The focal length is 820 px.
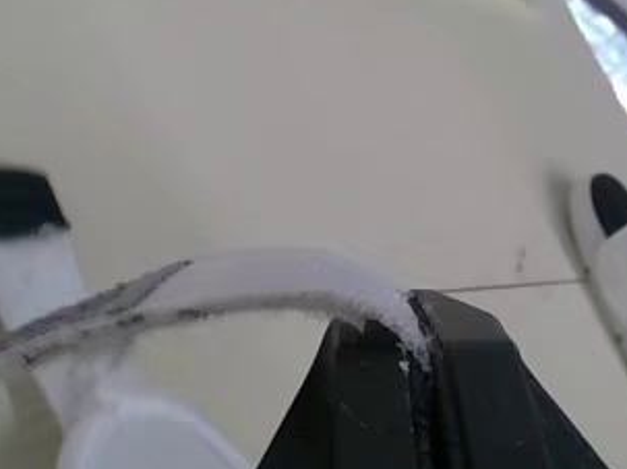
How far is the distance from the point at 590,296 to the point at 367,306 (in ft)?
1.241

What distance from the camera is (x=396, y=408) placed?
0.231 feet

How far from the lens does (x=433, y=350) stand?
7.8cm

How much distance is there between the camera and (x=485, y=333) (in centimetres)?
7.9

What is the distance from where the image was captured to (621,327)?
41.2 centimetres

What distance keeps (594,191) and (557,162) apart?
69 mm

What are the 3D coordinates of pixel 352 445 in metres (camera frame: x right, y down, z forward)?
(0.003, 0.017, 0.066)

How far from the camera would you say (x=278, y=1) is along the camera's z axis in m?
0.381

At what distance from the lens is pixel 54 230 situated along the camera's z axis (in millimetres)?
203

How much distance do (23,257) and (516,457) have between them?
15.6 cm

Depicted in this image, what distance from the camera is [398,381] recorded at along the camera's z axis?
0.241 ft

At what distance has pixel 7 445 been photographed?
174mm

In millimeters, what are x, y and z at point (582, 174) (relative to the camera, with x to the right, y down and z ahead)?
(183, -40, 550)

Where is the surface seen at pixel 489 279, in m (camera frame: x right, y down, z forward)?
(0.081, 0.021, 0.373)

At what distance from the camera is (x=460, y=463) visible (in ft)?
0.213
